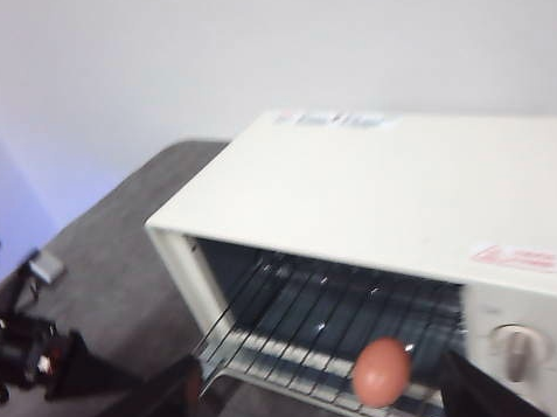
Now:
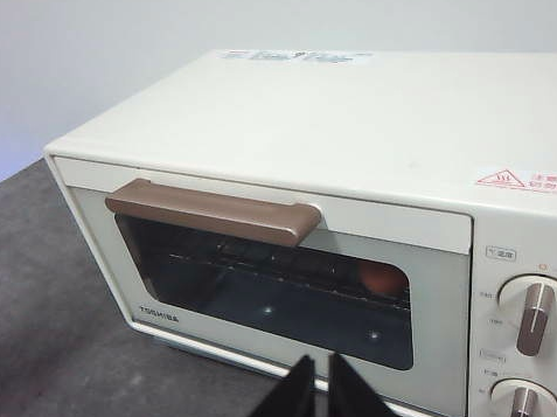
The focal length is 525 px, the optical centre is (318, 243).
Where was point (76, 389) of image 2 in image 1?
hidden
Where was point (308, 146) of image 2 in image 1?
[346, 221]
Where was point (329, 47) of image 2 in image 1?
[361, 78]
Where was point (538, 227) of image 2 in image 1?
[513, 295]
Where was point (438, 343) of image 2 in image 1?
hidden
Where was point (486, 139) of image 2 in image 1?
[481, 214]
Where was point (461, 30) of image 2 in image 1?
[479, 60]
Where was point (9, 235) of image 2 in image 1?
[102, 263]
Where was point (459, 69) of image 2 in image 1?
[466, 136]
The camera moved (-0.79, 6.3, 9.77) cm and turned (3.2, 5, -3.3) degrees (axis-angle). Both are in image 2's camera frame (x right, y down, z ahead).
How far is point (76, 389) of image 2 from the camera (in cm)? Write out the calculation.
Same point in image 1: hidden, so can't triangulate
Depth ~ 44.8 cm
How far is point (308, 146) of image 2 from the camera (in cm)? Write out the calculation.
Same point in image 1: (346, 221)
Lens distortion: small
Corrected for the turn = (346, 221) rotated by (-3.2, -5, 3.3) degrees = (301, 251)
Shift in y = 251 - 146 = 105 px
Pixels from centre = 251 - 243 = 8 px
Depth = (focal length * move down - pixels from centre * move ahead) / shift = (525 * 6.3 - 8 * 9.77) / 105 = (3307.5 - 78.16) / 105 = 3229.34 / 105 = 30.8 cm
